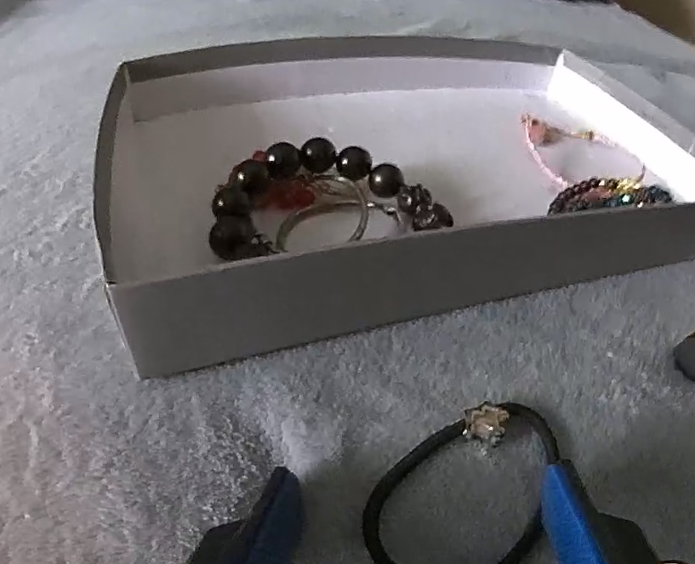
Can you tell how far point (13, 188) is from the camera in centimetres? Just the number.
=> 21.9
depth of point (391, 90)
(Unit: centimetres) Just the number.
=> 31.1
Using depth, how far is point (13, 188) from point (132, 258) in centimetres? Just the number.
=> 11.2
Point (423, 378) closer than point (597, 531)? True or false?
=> false
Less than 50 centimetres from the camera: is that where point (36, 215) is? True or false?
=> true
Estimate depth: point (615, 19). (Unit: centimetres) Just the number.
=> 79.8
